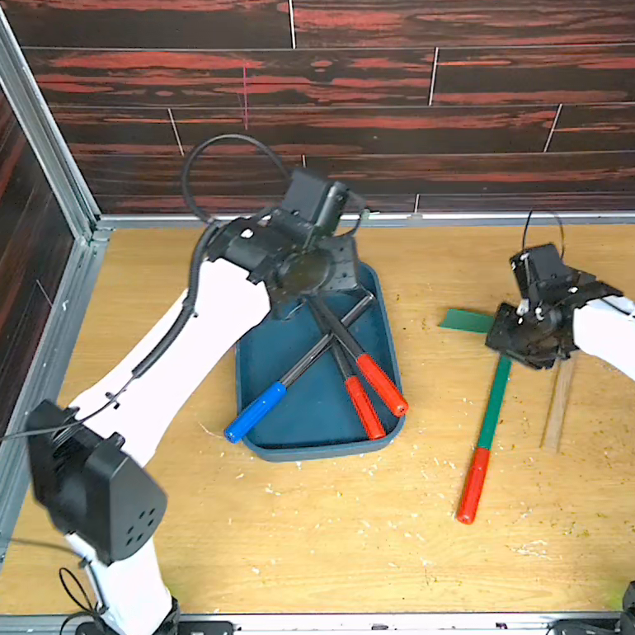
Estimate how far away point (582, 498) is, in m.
0.882
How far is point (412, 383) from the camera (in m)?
1.000
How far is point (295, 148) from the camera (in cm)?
112.4
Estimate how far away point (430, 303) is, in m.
1.102
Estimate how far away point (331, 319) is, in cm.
97.3
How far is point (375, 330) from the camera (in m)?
1.051
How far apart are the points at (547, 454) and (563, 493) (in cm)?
5.9
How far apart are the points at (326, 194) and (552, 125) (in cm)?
64.1
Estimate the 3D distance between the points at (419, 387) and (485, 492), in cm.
19.7
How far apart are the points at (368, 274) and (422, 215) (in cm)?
27.1
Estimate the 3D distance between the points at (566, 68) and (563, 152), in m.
0.194
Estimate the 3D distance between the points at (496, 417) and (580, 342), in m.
0.307
